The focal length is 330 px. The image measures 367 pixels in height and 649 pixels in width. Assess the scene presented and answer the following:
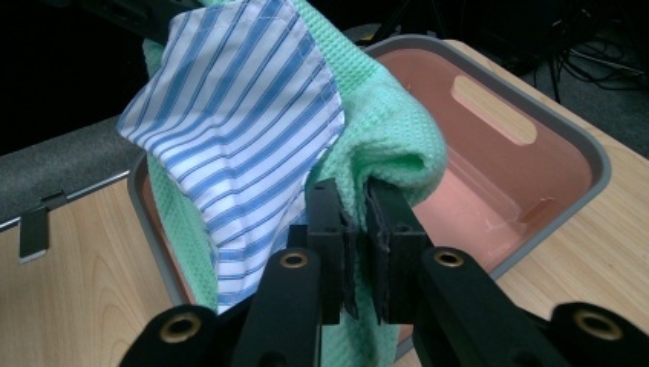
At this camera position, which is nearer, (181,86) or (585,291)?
(181,86)

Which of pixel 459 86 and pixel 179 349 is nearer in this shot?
pixel 179 349

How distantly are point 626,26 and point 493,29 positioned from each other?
0.59 m

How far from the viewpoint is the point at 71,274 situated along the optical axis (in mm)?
266

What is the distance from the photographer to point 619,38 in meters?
1.53

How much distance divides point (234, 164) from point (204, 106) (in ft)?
0.11

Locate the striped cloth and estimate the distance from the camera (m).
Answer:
(238, 124), 0.126 m

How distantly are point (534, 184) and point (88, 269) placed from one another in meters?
0.36

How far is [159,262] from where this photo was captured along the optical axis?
17.5 centimetres

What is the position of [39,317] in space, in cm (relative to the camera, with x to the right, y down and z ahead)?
(-21.4, 10.1, 24.8)

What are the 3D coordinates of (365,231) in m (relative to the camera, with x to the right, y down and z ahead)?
(0.011, 0.013, 0.091)

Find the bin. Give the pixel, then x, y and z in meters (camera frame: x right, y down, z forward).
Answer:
(553, 124), at (0.163, -0.042, 0.234)

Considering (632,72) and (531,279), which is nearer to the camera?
(531,279)

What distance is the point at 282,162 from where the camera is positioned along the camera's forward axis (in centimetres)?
11.4

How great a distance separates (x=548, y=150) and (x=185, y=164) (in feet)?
0.81

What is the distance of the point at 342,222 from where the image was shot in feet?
0.28

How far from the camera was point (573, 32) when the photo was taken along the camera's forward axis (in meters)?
1.39

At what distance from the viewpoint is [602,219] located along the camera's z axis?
0.930 feet

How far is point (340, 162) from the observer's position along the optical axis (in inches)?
3.86
